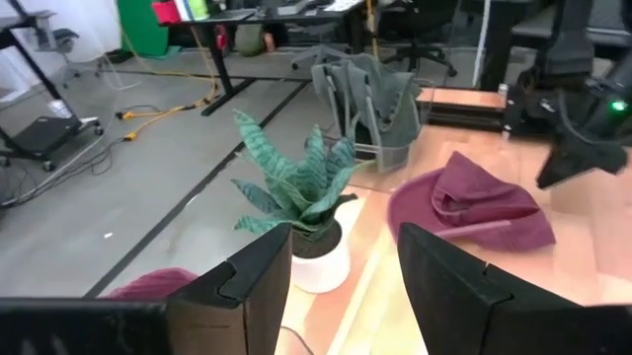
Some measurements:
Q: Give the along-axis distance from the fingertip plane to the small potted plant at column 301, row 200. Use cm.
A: About 23.0 centimetres.
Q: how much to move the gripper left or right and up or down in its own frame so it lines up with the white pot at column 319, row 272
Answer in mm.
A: Go 10 millimetres left and 201 millimetres down.
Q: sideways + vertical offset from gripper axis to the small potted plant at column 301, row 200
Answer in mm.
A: It's 30 millimetres left and 87 millimetres down.
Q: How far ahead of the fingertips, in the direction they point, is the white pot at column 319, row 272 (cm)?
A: It's 25.6 centimetres.
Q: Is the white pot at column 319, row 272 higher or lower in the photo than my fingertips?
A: In the photo, the white pot at column 319, row 272 appears lower than the fingertips.
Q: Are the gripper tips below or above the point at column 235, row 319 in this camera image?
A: In the camera image, the gripper tips are above the point at column 235, row 319.
